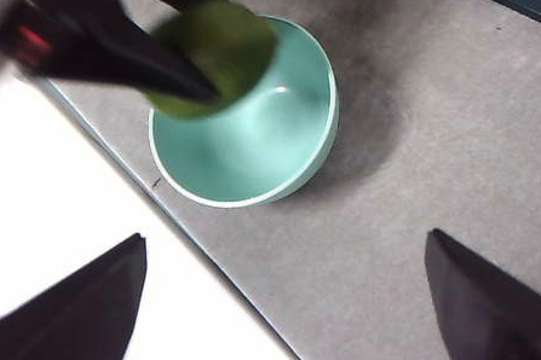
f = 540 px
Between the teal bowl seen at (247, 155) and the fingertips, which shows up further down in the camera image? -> the fingertips
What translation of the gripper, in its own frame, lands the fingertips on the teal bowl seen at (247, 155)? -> left 1.0 inches, down 3.2 inches, forward 8.8 inches
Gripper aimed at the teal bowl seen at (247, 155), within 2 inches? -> no
